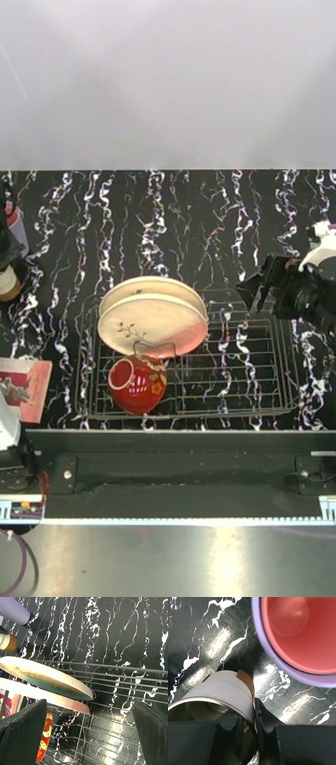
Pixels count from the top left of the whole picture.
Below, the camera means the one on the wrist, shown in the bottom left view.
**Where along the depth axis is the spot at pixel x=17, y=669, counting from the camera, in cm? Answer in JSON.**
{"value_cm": 31.7}

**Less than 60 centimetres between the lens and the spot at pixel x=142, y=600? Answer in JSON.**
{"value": true}

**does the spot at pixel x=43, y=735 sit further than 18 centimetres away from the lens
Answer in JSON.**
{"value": true}

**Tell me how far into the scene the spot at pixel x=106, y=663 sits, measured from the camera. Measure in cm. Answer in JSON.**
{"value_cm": 40.0}

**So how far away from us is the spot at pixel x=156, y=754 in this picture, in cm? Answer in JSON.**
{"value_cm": 9.4}

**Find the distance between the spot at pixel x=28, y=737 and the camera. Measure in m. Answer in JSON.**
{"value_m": 0.107}

